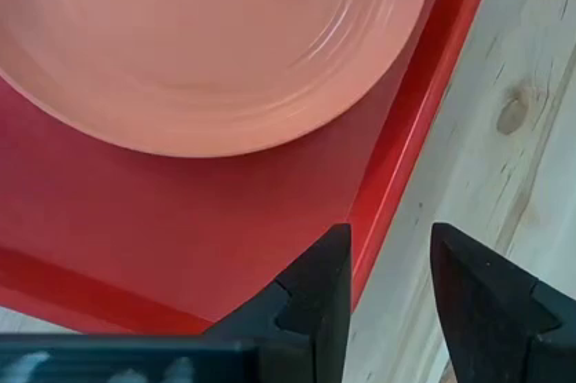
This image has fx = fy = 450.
* **offset to the plate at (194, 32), gripper frame:** 4.1 inches to the left, 1.6 inches up, 6.8 inches forward
* **the tray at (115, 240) distance along gripper axis:** 4.9 inches
* **the tray lateral offset from jaws:** 5.8 inches to the left
